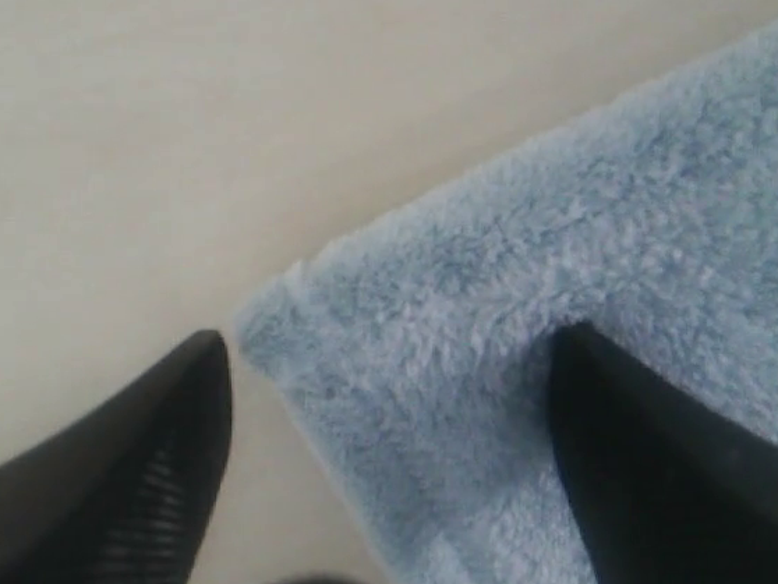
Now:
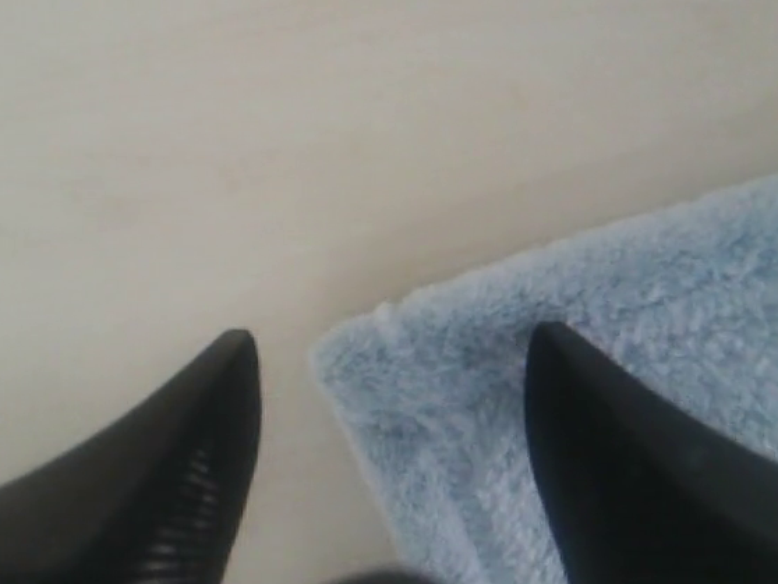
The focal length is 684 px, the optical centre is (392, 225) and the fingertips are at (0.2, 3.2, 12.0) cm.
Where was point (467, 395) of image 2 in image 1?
[393, 349]
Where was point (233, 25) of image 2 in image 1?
out of view
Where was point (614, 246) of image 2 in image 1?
[525, 163]
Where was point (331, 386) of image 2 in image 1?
[249, 355]
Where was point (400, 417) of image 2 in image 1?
[327, 379]
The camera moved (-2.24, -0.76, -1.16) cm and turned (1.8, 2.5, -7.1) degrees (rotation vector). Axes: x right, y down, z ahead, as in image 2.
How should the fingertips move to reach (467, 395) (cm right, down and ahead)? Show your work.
Match in image 1: (393, 349)
Lens distortion: small
With the camera's turn undone = (393, 349) rotated by (-1.8, -2.5, 7.1) degrees = (346, 369)
Parallax in x = 346 - 467 = -121 px
Pixels from centre = 346 - 392 = -46 px
Depth = (focal length * move right - pixels from centre * move ahead) / parallax = (684 * (-2.24) - (-46) * (-1.16)) / (-121) = (-1532.16 - 53.36) / (-121) = -1585.52 / (-121) = 13.1 cm
Right of the camera = (x - centre x) * depth / focal length = (467 - 392) * 13.1 / 684 = 1.4 cm
Down from the camera = (y - centre y) * depth / focal length = (395 - 225) * 13.1 / 684 = 3.3 cm
From the fingertips = (right, down, depth) - fingertips = (1.4, 3.3, 13.1) - (0.2, 3.2, 12.0) = (1.2, 0.1, 1.1) cm
Between the fingers? maybe
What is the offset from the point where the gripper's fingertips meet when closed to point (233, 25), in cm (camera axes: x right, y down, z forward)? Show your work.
Match in image 1: out of view, so can't triangulate
Estimated depth: about 13.4 cm
Right of the camera = (x - centre x) * depth / focal length = (233 - 392) * 13.4 / 684 = -3.1 cm
Down from the camera = (y - centre y) * depth / focal length = (25 - 225) * 13.4 / 684 = -3.9 cm
From the fingertips = (right, down, depth) - fingertips = (-3.1, -3.9, 13.4) - (0.2, 3.2, 12.0) = (-3.3, -7.1, 1.4) cm
Between the fingers? no
